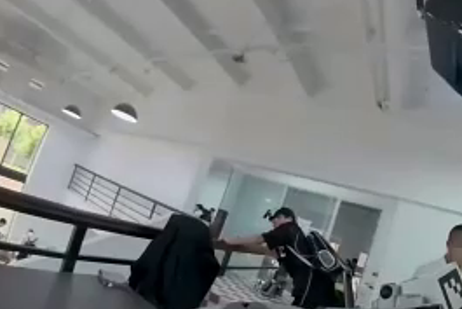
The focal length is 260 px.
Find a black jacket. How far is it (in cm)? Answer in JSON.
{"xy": [175, 273], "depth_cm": 102.9}
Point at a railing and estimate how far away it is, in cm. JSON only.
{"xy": [140, 210], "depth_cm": 462.6}
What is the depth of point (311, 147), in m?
3.84
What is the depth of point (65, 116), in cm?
544.7
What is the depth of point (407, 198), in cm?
314.1
